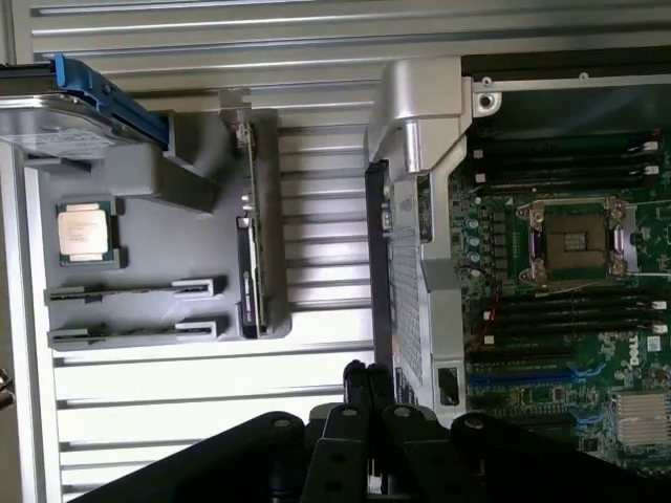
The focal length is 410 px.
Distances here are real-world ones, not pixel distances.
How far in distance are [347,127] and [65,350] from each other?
32.0 cm

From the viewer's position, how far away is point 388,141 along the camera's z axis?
25.6 centimetres

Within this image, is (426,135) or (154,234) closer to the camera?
(426,135)

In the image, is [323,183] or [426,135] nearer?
[426,135]

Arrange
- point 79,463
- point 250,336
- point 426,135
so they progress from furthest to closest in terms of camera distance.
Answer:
point 79,463 → point 250,336 → point 426,135

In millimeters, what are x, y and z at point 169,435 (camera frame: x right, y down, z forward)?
(-154, 166, 380)

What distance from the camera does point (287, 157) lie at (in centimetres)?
37.7

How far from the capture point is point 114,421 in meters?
0.380

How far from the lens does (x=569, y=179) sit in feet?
1.172

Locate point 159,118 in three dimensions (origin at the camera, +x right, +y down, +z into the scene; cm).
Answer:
(-13.7, -10.8, 32.2)

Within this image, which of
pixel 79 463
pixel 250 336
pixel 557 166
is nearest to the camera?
pixel 250 336

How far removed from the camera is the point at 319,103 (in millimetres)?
376

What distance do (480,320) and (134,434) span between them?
332 mm

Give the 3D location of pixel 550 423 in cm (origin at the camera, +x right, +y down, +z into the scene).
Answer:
(19.2, 14.9, 36.3)

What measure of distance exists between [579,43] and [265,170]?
0.306 metres

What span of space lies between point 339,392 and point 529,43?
0.363m

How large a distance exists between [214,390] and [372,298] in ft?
0.555

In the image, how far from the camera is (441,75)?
0.207 meters

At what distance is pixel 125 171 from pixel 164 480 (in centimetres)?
19.6

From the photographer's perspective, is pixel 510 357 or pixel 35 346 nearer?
pixel 510 357

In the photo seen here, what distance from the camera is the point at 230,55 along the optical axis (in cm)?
37.5

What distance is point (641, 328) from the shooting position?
0.358 m

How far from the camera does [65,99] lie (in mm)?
223
